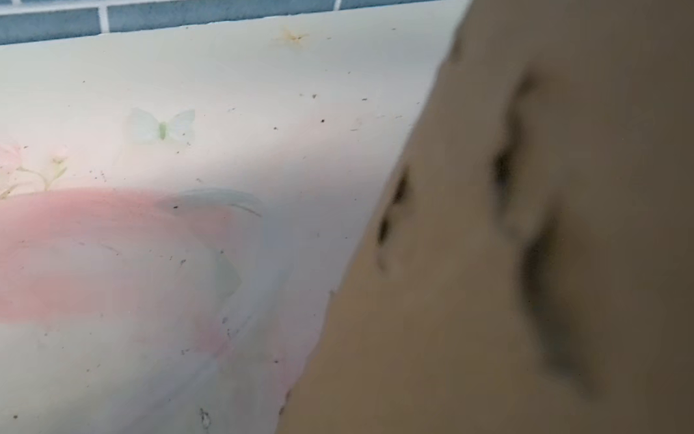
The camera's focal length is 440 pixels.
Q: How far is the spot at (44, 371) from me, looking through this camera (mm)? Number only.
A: 141
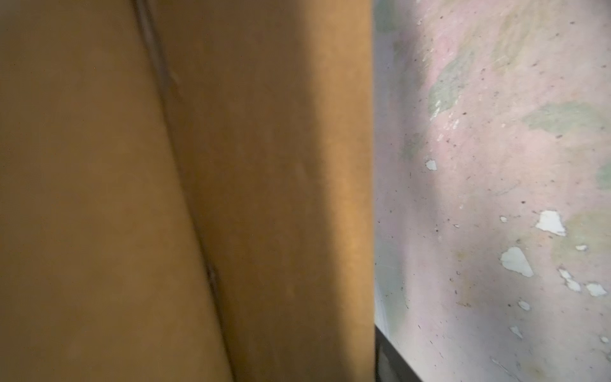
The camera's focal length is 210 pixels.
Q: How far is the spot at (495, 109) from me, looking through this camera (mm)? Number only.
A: 163
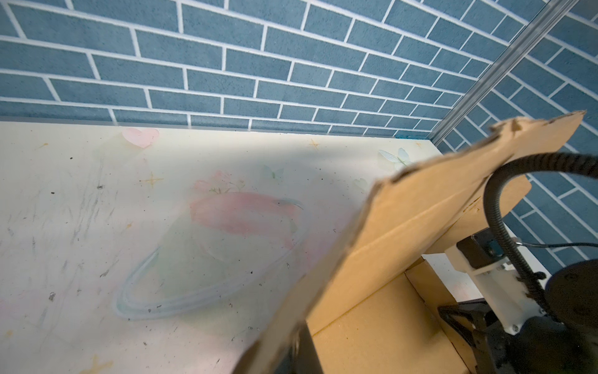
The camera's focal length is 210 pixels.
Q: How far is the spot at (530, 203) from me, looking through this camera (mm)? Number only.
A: 551
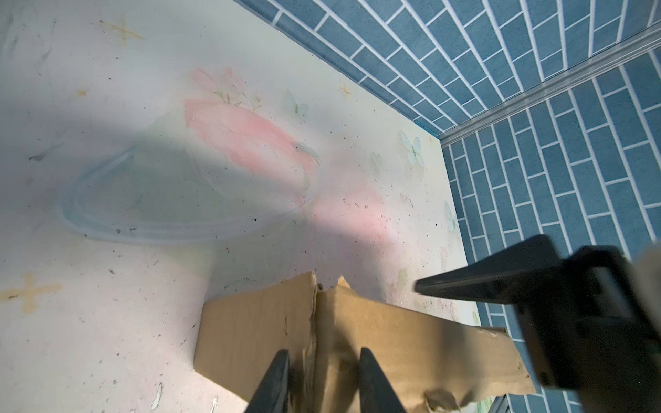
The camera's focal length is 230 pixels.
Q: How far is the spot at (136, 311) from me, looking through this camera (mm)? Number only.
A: 182
